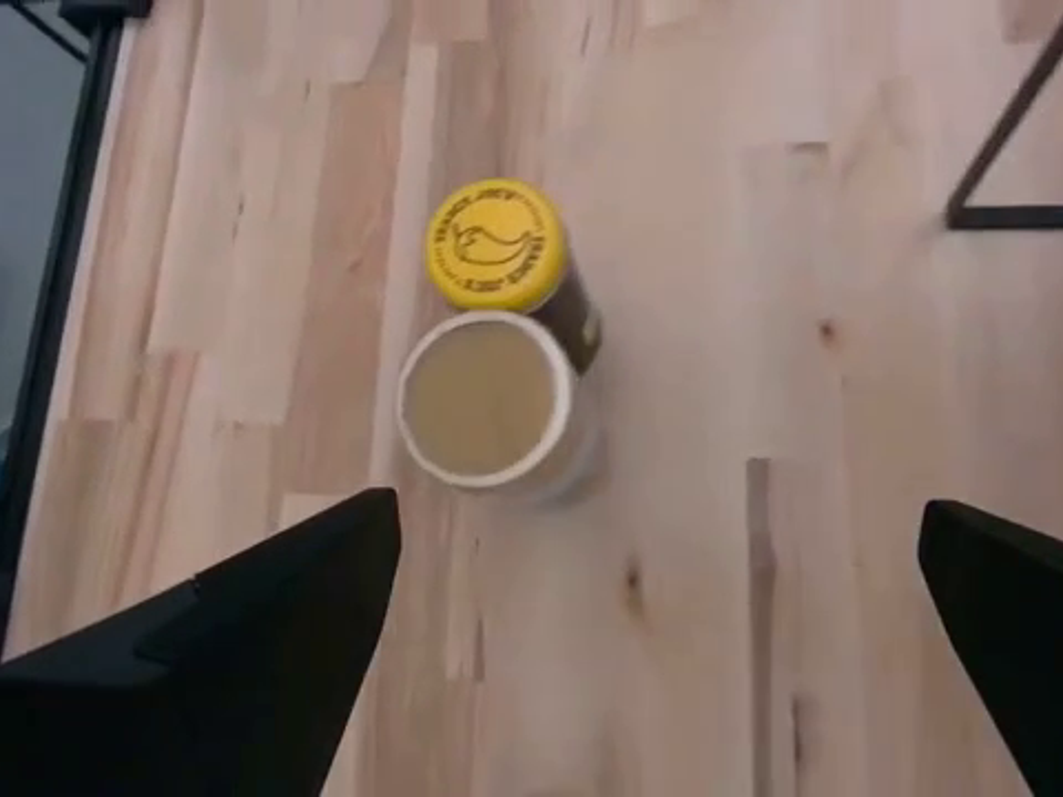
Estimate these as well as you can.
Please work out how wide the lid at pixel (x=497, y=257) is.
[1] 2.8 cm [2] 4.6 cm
[2]
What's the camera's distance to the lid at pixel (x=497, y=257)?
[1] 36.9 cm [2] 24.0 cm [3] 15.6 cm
[2]
